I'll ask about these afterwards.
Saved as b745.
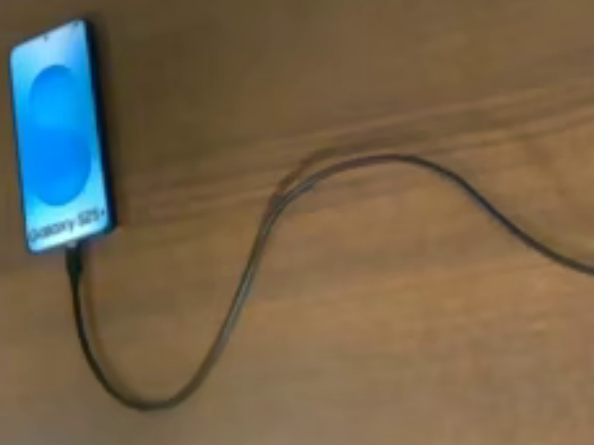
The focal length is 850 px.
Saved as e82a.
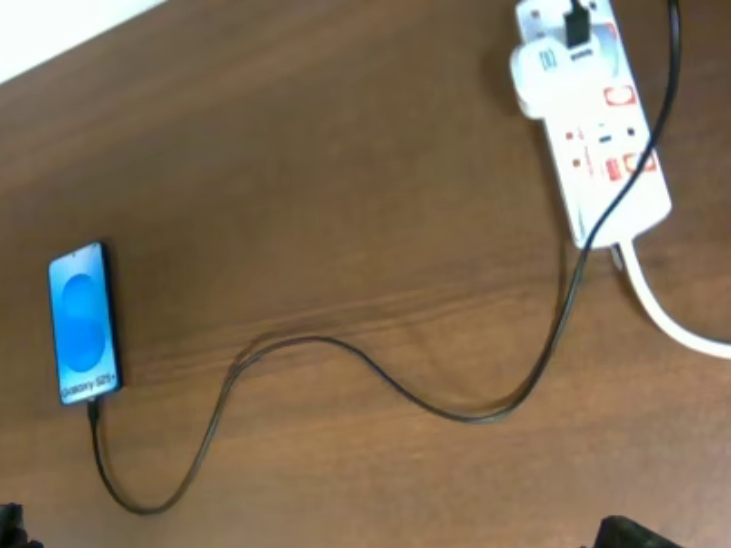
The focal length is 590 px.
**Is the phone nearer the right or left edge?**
left

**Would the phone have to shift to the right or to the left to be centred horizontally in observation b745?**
right

